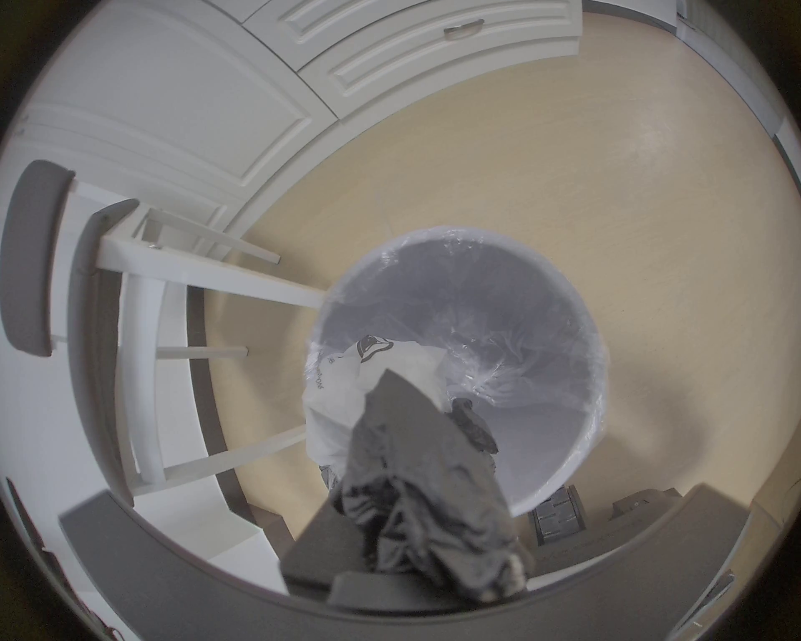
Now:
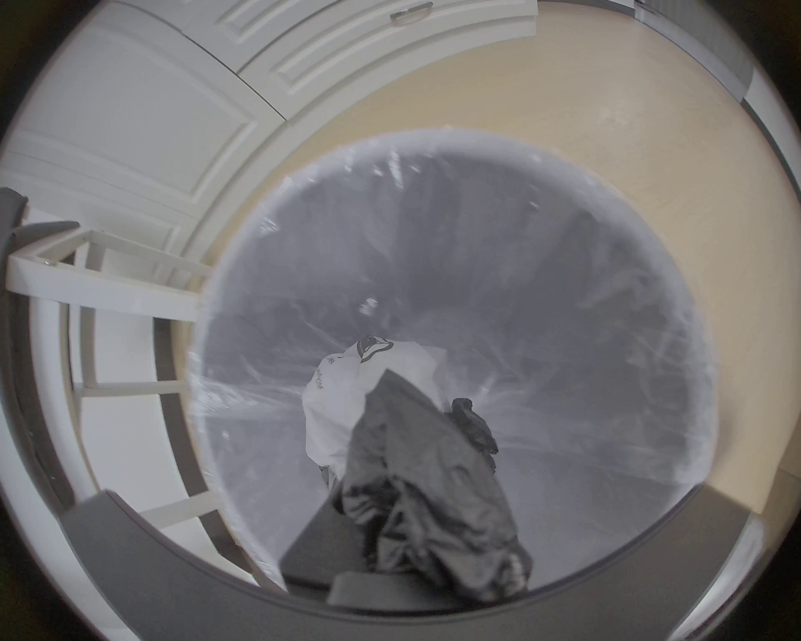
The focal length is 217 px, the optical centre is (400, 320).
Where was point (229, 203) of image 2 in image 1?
[275, 189]
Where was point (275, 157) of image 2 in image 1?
[323, 151]
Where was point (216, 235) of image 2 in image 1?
[259, 217]
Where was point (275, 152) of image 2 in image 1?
[324, 147]
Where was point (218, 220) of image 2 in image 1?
[262, 203]
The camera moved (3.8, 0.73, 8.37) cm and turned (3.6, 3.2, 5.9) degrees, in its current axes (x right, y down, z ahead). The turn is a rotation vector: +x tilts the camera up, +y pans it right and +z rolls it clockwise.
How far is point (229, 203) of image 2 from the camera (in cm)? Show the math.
Match in image 1: (275, 189)
Lens distortion: too large to triangulate
Depth: about 51.3 cm
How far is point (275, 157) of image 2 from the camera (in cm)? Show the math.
Match in image 1: (323, 151)
Lens distortion: too large to triangulate
Depth: about 46.9 cm
